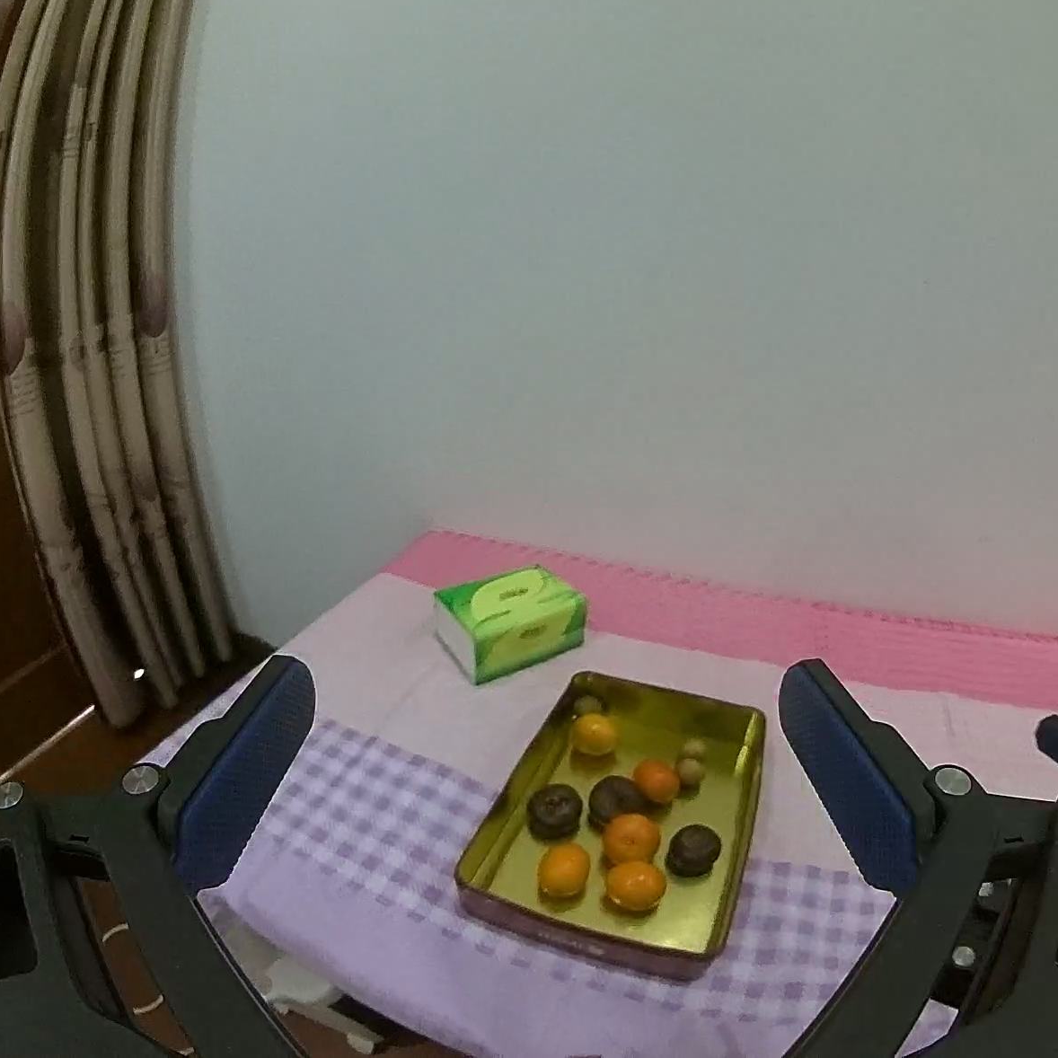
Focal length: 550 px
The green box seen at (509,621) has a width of 0.100 m.
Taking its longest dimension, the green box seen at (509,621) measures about 0.155 m.
